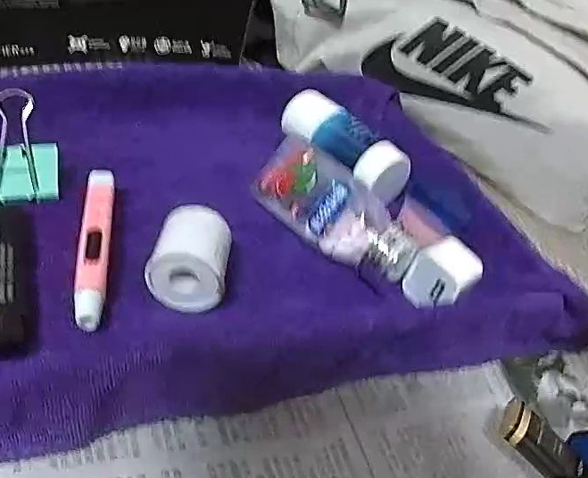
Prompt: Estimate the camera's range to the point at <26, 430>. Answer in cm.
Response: Approximately 14.0 centimeters.

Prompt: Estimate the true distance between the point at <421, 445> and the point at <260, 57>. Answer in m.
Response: Around 0.366 meters.

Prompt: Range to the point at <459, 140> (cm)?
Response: It's 41.1 centimeters away.

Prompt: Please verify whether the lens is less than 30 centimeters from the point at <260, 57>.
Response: no

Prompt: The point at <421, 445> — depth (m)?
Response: The point at <421, 445> sits about 0.205 meters away.

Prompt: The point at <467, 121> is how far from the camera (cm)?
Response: 39.8 centimeters from the camera.

